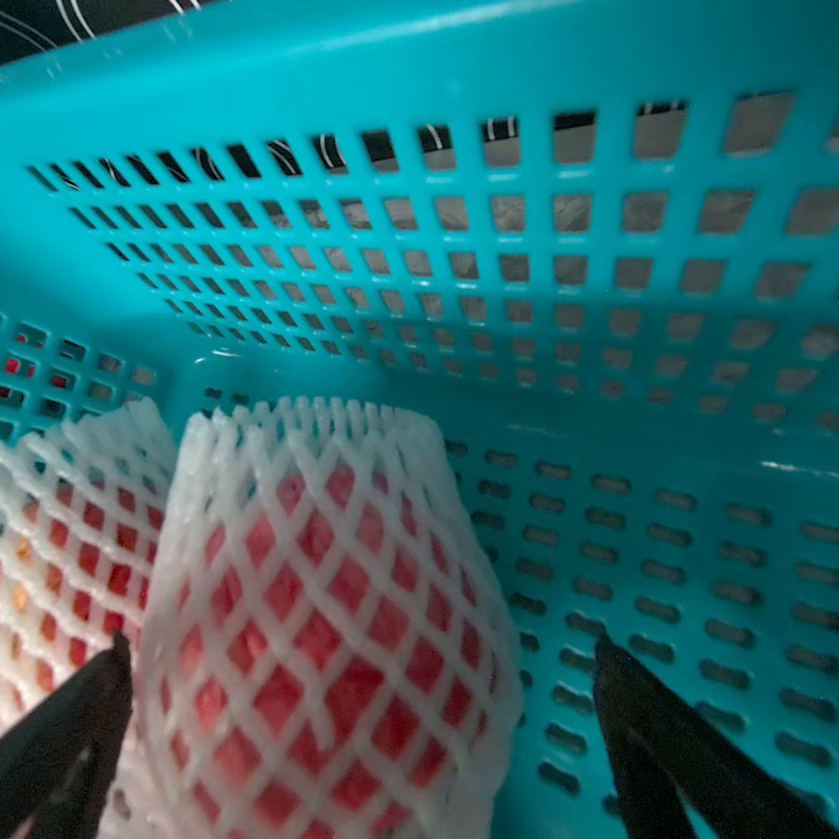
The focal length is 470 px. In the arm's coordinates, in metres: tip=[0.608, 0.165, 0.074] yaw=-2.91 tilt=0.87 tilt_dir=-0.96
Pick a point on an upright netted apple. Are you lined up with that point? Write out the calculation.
Upright netted apple: pixel (324, 605)
Going straight down, the gripper lands at: (368, 678)
Offset right in the picture ≈ -0.001 m
Offset up in the picture ≈ 0.014 m
Picture right, in the arm's axes = (cos(yaw), sin(yaw)) = (cos(-2.91), sin(-2.91)) = (-0.973, -0.230)
Picture up, in the arm's axes = (-sin(yaw), cos(yaw)) = (0.230, -0.973)
Move = offset right × picture right + offset up × picture up = -0.001 × (-0.973, -0.230) + 0.014 × (0.230, -0.973) = (0.004, -0.013) m
Goal = tip + move = (0.608, 0.165) + (0.004, -0.013) = (0.612, 0.152) m
Distance to move = √(0.004² + (-0.013)²) = 0.014 m
Lined up (within 0.02 m)? 0.014 < 0.02, so yes
